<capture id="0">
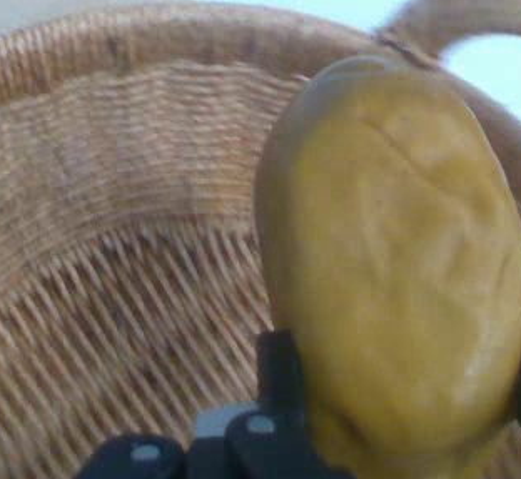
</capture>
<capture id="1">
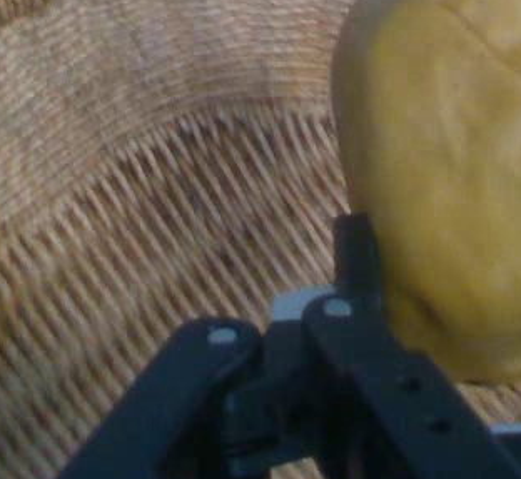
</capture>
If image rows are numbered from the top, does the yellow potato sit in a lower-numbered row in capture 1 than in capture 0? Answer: Yes
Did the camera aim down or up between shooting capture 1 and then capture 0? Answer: Up
